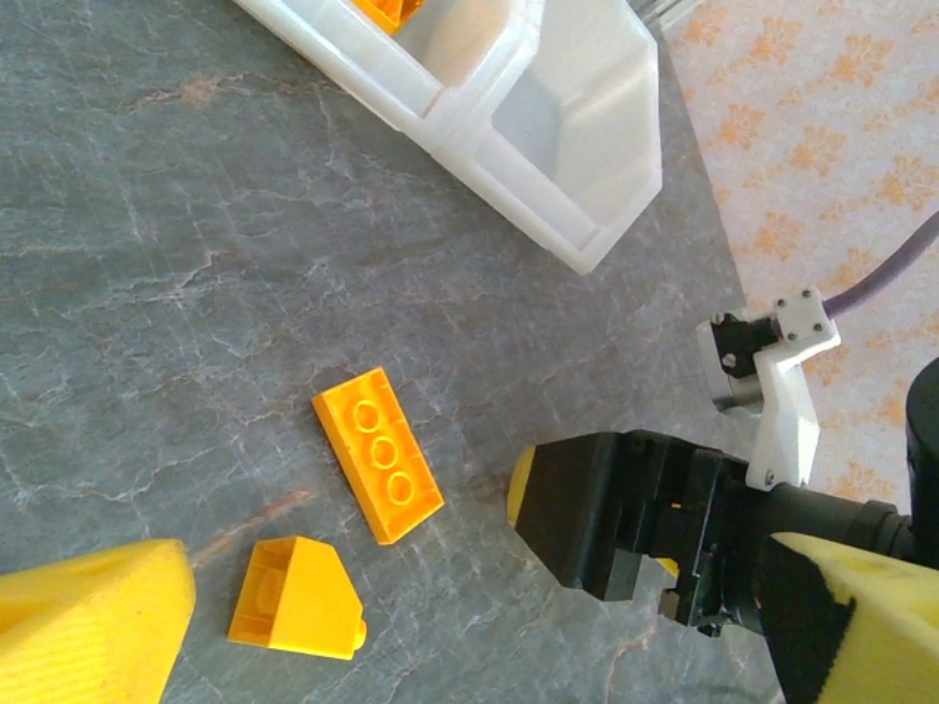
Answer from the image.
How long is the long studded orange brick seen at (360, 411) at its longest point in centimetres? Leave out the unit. 6
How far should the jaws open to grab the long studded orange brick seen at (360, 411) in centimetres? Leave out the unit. 3
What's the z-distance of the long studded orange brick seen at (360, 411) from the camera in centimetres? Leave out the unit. 23
